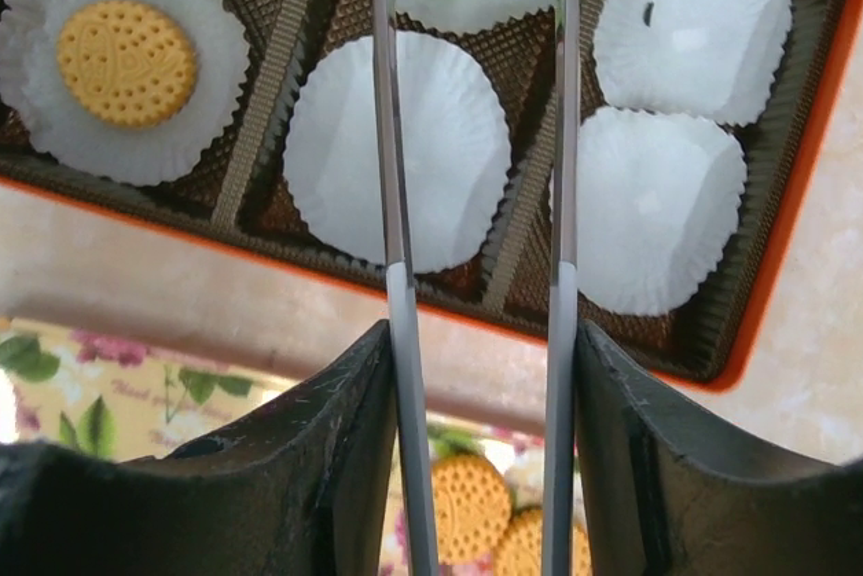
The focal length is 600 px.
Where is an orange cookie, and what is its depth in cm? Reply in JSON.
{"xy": [125, 47], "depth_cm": 22.9}
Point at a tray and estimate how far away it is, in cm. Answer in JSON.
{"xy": [292, 8], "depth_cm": 21.2}
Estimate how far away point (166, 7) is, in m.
0.233
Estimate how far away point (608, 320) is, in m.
0.282
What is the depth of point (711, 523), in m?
0.051
